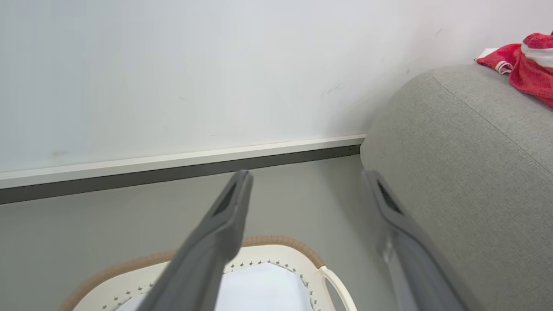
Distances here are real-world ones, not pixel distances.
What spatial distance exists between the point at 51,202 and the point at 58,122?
178mm

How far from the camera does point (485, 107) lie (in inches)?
14.46

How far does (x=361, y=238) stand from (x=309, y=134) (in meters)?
0.269

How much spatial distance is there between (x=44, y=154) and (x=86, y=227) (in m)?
0.142

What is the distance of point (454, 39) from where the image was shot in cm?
58.7

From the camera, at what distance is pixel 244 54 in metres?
0.464

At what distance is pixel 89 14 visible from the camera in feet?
1.183

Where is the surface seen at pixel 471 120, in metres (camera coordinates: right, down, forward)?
(0.285, -0.052, 0.368)

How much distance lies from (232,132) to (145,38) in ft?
0.764

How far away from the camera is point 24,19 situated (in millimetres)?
342

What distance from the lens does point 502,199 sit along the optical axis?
318 mm

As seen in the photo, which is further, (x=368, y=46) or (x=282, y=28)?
(x=368, y=46)

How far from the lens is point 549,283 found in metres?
0.272

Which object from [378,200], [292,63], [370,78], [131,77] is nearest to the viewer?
[378,200]

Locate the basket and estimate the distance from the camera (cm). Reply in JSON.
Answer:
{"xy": [299, 256], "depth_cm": 37.3}

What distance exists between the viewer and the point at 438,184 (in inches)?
15.73

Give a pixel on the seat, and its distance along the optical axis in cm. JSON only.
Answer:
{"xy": [499, 195], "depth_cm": 32.2}

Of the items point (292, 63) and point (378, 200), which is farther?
point (292, 63)

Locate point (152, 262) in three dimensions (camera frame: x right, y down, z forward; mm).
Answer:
(-145, 127, 330)
